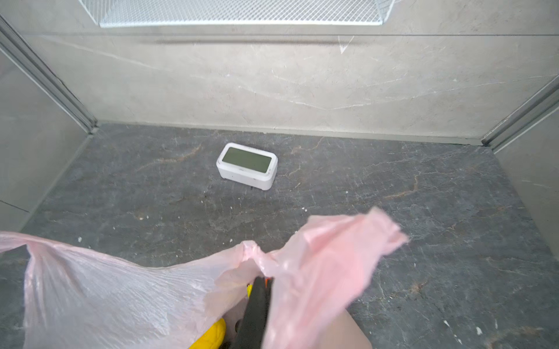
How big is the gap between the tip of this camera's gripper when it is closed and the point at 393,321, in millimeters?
368

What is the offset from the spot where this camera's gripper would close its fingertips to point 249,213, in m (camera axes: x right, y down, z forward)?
(-0.038, 0.032, 0.347)

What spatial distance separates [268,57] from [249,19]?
0.525 feet

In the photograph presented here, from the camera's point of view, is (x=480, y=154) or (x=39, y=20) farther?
(x=480, y=154)

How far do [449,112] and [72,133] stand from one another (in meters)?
1.071

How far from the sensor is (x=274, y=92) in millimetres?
497

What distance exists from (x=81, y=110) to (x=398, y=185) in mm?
927

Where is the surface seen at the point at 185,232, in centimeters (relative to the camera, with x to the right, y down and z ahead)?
(-17.6, 11.8, 42.4)

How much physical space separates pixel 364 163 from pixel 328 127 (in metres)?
0.140

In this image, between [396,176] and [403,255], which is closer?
[403,255]

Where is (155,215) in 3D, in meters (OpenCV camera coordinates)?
(-0.254, 0.088, 0.448)

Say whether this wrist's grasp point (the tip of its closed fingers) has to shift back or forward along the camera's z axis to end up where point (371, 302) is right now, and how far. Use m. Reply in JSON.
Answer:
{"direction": "forward", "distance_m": 0.251}

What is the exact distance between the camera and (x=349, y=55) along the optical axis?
0.409 m

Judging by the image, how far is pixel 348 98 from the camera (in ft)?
1.599

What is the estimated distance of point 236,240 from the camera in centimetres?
41.1

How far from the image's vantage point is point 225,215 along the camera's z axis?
1.444 feet

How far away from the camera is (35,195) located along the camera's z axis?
1.749ft

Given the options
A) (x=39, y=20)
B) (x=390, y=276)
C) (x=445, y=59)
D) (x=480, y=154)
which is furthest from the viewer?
(x=480, y=154)

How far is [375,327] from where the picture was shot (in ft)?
1.075

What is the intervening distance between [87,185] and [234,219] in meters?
0.398

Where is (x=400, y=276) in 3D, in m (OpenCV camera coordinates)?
(0.249, 0.177, 0.364)

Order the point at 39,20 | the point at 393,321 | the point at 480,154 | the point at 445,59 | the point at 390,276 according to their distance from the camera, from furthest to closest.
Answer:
1. the point at 480,154
2. the point at 39,20
3. the point at 445,59
4. the point at 390,276
5. the point at 393,321

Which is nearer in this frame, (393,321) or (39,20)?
(393,321)

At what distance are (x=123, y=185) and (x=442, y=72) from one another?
0.773m

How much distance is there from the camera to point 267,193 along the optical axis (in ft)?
1.523

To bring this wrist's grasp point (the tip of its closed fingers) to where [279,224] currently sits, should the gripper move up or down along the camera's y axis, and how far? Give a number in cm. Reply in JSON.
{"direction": "down", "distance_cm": 5.2}

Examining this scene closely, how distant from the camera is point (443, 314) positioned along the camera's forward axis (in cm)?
33.2
